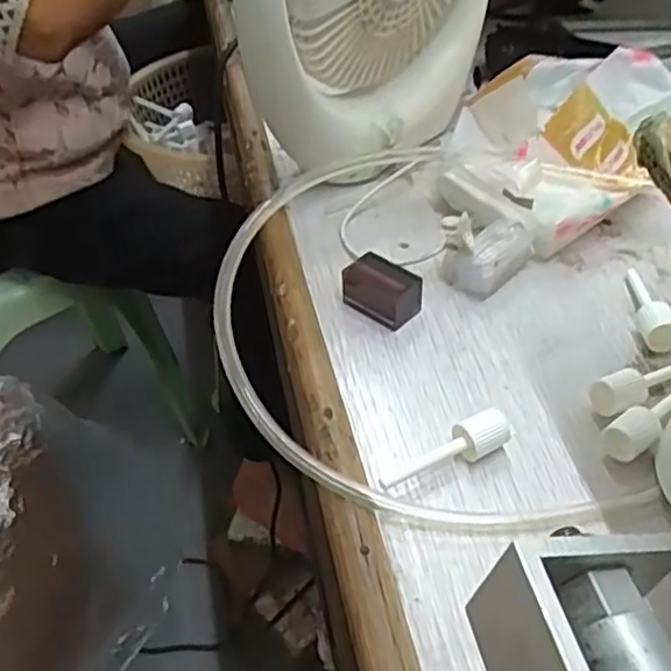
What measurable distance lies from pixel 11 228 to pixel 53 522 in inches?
14.60

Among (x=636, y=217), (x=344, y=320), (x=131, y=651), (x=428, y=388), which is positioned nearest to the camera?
(x=428, y=388)

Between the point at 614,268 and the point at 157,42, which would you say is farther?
the point at 157,42

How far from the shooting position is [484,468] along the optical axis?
0.335 metres

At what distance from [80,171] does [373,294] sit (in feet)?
1.763

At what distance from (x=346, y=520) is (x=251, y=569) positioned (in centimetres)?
77.1

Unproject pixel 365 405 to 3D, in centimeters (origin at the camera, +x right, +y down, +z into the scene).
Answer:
(1.5, 3.5, 36.6)

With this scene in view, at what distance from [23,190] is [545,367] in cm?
61.9

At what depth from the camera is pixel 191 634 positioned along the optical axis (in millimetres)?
1034

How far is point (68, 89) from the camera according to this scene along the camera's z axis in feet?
2.583

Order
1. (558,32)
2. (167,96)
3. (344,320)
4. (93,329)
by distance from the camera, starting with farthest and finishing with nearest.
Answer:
1. (93,329)
2. (167,96)
3. (558,32)
4. (344,320)

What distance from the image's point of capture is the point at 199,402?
4.592 feet

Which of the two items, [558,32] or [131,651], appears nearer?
[558,32]

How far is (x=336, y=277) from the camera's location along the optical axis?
1.428 ft

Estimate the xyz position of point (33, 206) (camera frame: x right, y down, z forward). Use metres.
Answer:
(-0.320, -0.136, 0.814)

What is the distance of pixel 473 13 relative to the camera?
525mm

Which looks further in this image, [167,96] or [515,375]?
[167,96]

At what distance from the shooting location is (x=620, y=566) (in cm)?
21.4

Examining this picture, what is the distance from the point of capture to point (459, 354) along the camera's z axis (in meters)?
0.389

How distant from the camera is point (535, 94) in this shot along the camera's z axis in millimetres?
484

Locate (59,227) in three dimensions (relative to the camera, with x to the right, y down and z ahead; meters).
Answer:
(-0.309, -0.120, 0.858)

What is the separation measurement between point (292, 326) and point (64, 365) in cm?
119.0

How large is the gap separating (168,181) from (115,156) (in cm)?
6.4
